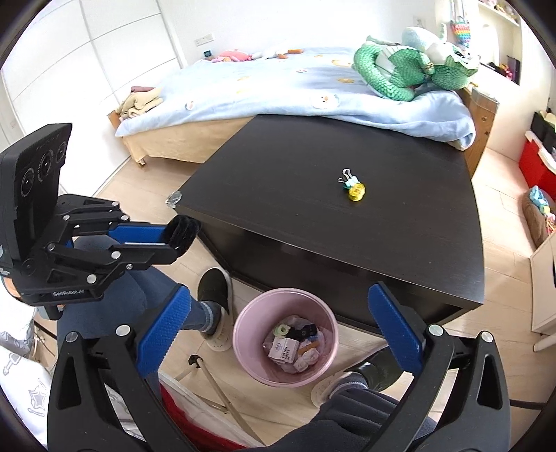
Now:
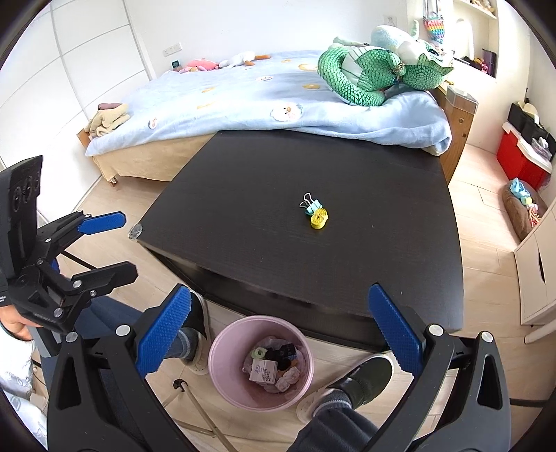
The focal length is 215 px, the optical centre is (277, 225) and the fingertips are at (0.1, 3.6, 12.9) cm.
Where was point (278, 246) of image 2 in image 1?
[318, 214]
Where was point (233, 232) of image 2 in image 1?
[274, 201]
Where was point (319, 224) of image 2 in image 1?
[357, 196]
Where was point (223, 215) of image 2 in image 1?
[265, 185]
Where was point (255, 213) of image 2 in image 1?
[296, 185]
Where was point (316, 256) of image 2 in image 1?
[354, 224]
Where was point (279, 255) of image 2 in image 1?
[319, 222]
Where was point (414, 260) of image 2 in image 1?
[441, 238]
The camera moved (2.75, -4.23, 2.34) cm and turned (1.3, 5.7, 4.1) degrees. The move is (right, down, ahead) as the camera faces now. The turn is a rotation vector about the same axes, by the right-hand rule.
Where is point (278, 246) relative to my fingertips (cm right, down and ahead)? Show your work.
In image 1: (318, 214)
Lens distortion: small
Without the rotation = (318, 214) rotated by (-1.3, -5.7, -4.1) degrees = (295, 217)
Disparity in y = 217 - 246 = -29 px
Pixels from centre = 217 - 225 = -8 px
Depth = (focal length * move down - pixels from centre * move ahead) / disparity = (215 * (-4.23) - (-8) * 2.34) / (-29) = (-909.45 - (-18.72)) / (-29) = -890.73 / (-29) = 30.7 cm
Right of the camera = (x - centre x) * depth / focal length = (278 - 277) * 30.7 / 215 = 0.1 cm
Down from the camera = (y - centre y) * depth / focal length = (246 - 225) * 30.7 / 215 = 3.0 cm
Offset = (right, down, depth) - fingertips = (0.1, 3.0, 30.7) - (0.1, 3.6, 12.9) = (0.0, -0.6, 17.8) cm
Between the fingers? no
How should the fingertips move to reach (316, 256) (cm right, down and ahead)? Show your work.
In image 1: (354, 224)
Lens distortion: small
Without the rotation = (354, 224) rotated by (-1.3, -5.7, -4.1) degrees = (331, 224)
Disparity in y = 224 - 256 = -32 px
Pixels from centre = 224 - 225 = -1 px
Depth = (focal length * move down - pixels from centre * move ahead) / disparity = (215 * (-4.23) - (-1) * 2.34) / (-32) = (-909.45 - (-2.34)) / (-32) = -907.11 / (-32) = 28.3 cm
Right of the camera: about 5.3 cm
Down from the camera: about 4.1 cm
Offset = (right, down, depth) - fingertips = (5.3, 4.1, 28.3) - (0.1, 3.6, 12.9) = (5.2, 0.5, 15.4) cm
Between the fingers? no
